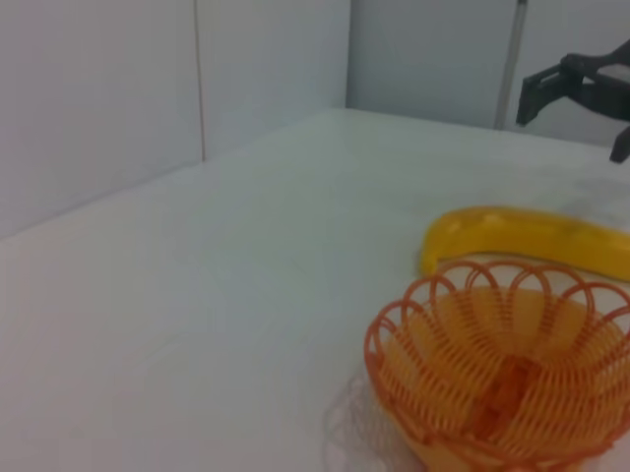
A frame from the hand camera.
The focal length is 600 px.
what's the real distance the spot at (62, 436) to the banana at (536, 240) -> Roughly 0.362 m in a straight line.
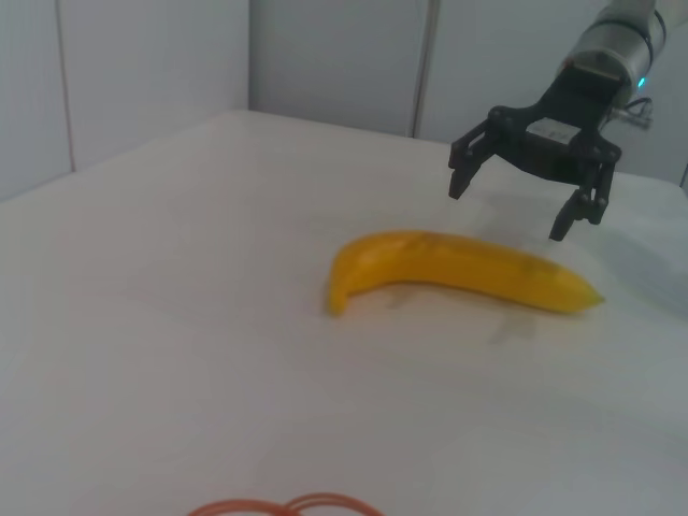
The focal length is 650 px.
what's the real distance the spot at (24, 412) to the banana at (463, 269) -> Roughly 0.292 m in a straight line.
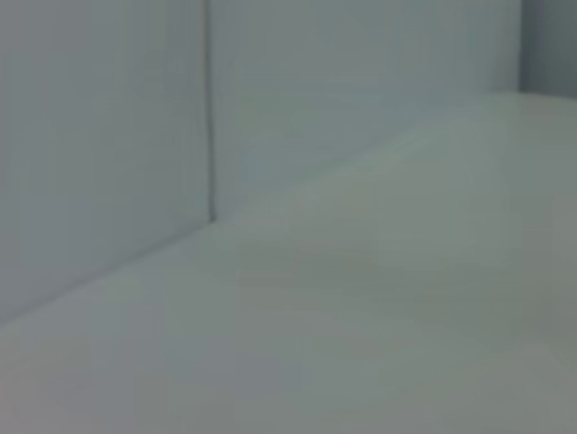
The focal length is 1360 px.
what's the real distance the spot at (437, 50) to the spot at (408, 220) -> Roughly 0.193 m in a straight line.
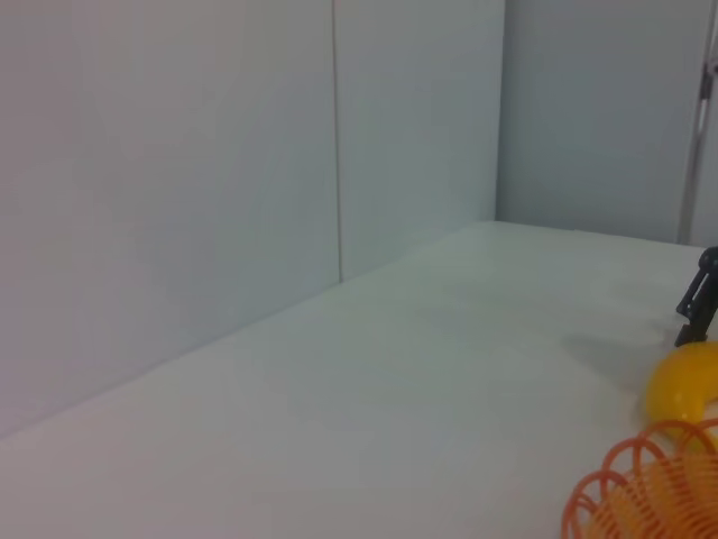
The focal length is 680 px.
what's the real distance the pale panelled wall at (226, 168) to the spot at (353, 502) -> Roughly 0.292 m in a straight line.
